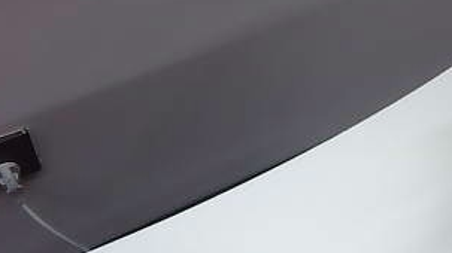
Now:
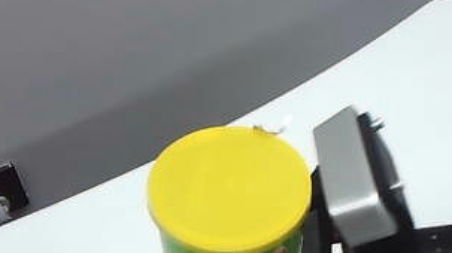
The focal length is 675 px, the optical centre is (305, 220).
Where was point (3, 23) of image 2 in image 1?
out of view
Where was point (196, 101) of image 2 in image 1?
[229, 69]
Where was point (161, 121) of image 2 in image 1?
[190, 88]
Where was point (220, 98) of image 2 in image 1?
[255, 67]
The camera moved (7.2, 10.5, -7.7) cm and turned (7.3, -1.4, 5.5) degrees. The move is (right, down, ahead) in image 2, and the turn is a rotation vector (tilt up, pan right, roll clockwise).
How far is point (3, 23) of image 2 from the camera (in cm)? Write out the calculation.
Same point in image 1: out of view, so can't triangulate
Estimated depth ~ 78.2 cm
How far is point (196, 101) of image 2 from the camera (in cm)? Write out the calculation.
Same point in image 1: (229, 69)
Lens distortion: small
With the camera's turn undone = (229, 69) rotated by (-7.3, 1.4, -5.5) degrees = (237, 164)
Parallax in y = 164 - 101 = 63 px
Pixels from centre = 164 - 220 = -56 px
Depth = (focal length * move down - pixels from centre * move ahead) / parallax = (675 * 10.5 - (-56) * (-7.7)) / 63 = (7087.5 - 431.2) / 63 = 6656.3 / 63 = 105.7 cm
